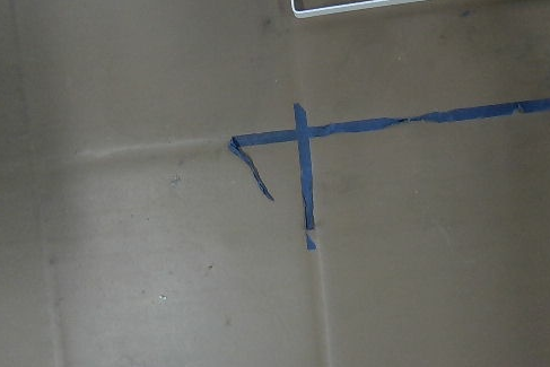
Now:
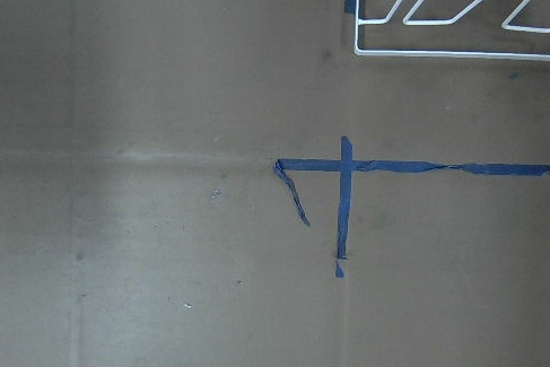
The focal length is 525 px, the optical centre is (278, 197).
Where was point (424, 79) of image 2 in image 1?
[370, 31]
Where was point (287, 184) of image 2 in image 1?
[245, 161]
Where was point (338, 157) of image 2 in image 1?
[293, 126]
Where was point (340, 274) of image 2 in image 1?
[312, 246]
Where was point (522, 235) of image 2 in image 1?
[498, 180]
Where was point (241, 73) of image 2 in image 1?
[183, 55]
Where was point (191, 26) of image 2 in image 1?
[128, 15]
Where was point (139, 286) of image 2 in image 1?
[113, 283]
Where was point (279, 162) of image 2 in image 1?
[234, 139]
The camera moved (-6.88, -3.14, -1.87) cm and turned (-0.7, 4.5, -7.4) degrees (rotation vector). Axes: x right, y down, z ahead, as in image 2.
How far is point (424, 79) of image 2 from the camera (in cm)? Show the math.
Match in image 1: (370, 31)
Lens distortion: small
Corrected for the turn = (370, 31) rotated by (0.7, -4.5, 7.4) degrees = (349, 36)
Disparity in x = 349 - 424 = -75 px
Pixels from centre = 349 - 278 = 71 px
Depth = (focal length * move right - pixels from centre * move ahead) / disparity = (525 * (-6.88) - 71 * (-1.87)) / (-75) = (-3612 - (-132.77)) / (-75) = -3479.23 / (-75) = 46.4 cm
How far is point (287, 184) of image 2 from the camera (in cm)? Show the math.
Match in image 1: (245, 161)
Lens distortion: small
Corrected for the turn = (245, 161) rotated by (0.7, -4.5, 7.4) degrees = (209, 148)
Disparity in x = 209 - 287 = -78 px
Pixels from centre = 209 - 278 = -69 px
Depth = (focal length * move right - pixels from centre * move ahead) / disparity = (525 * (-6.88) - (-69) * (-1.87)) / (-78) = (-3612 - 129.03) / (-78) = -3741.03 / (-78) = 48.0 cm
